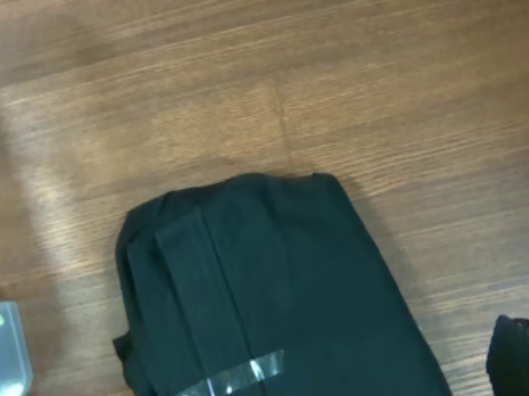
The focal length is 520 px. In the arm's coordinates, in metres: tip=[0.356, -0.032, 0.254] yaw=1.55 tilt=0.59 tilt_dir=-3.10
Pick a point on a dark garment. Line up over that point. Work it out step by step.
Dark garment: at (253, 272)
Spot straight below the gripper: (268, 266)
Offset right in the picture ~ -0.010 m
Offset up in the picture ~ -0.004 m
Picture right, in the arm's axes = (cos(yaw), sin(yaw)) = (cos(1.55), sin(1.55)) = (0.021, 1.000)
Picture up, in the arm's axes = (-sin(yaw), cos(yaw)) = (-1.000, 0.021)
Move = offset right * picture right + offset up * picture up = -0.010 * (0.021, 1.000) + (-0.004) * (-1.000, 0.021) = (0.004, -0.010) m
New position = tip + move = (0.356, -0.032) + (0.004, -0.010) = (0.360, -0.042) m
Length of the move = sqrt(0.004**2 + (-0.010)**2) = 0.011 m
Lined up to begin with (within 0.02 m)? 0.011 < 0.02, so yes
